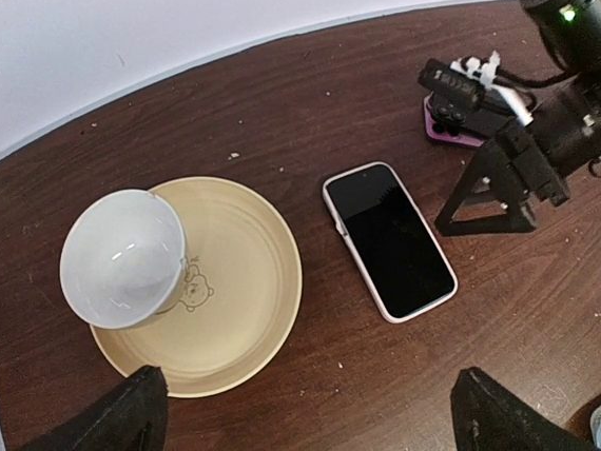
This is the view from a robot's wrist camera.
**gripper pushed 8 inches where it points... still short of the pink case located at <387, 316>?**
no

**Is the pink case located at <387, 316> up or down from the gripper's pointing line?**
down

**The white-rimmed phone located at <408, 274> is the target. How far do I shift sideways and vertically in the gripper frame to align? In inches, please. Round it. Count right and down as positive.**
3, 4

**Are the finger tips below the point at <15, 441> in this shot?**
no

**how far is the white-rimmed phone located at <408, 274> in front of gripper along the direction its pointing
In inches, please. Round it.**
7

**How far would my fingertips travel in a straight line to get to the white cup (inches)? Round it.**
10

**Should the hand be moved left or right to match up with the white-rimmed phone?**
right

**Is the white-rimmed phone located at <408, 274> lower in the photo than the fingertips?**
no

